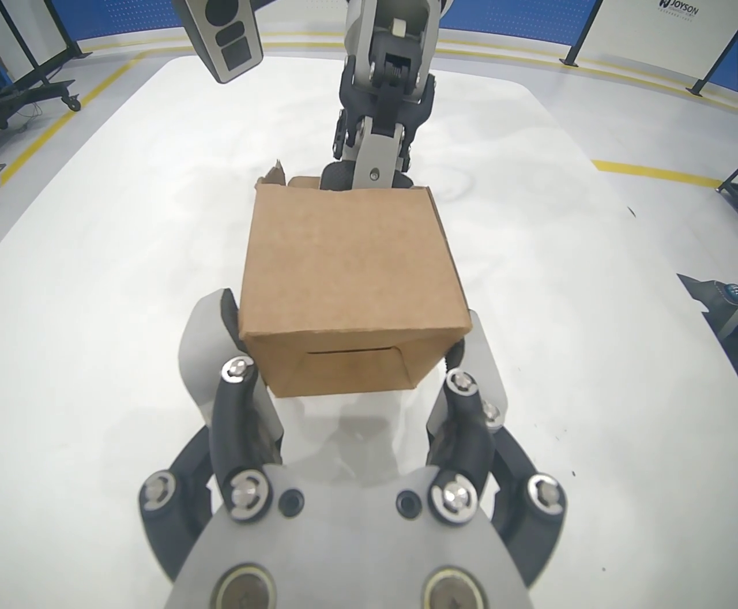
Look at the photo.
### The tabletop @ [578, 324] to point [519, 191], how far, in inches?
distance from the tabletop @ [578, 324] to point [519, 191] is roughly 6.2 inches

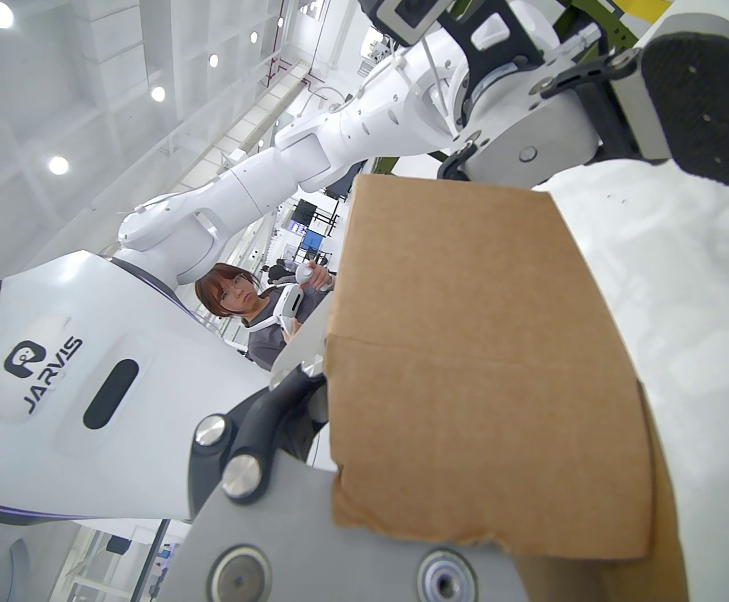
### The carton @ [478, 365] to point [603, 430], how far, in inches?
distance from the carton @ [478, 365] to point [603, 430] is roughly 1.1 inches

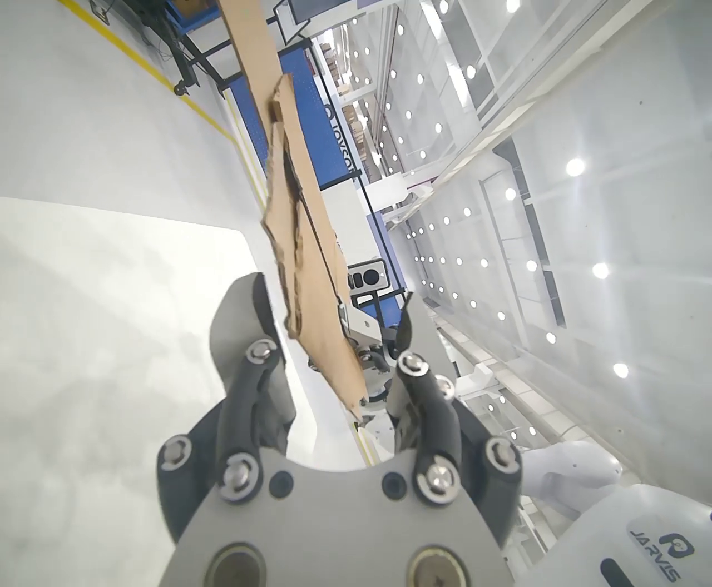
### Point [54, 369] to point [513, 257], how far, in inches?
distance from point [54, 369] to point [513, 257] is roughly 241.3 inches

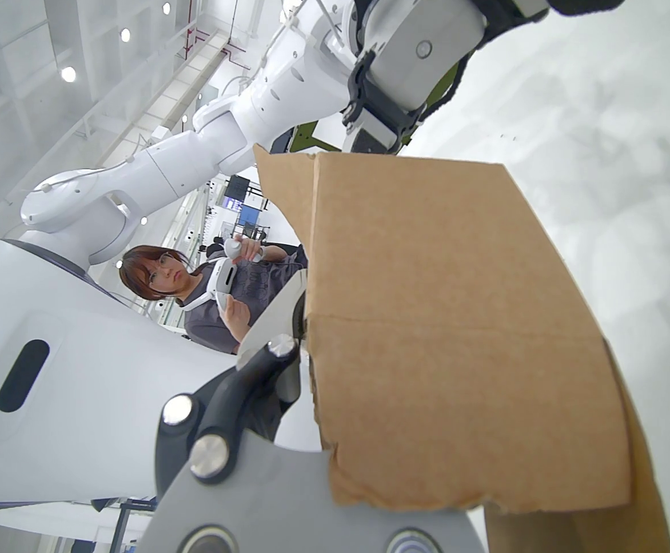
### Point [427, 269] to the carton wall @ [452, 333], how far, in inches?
distance from point [427, 269] to the carton wall @ [452, 333] is roughly 0.8 inches

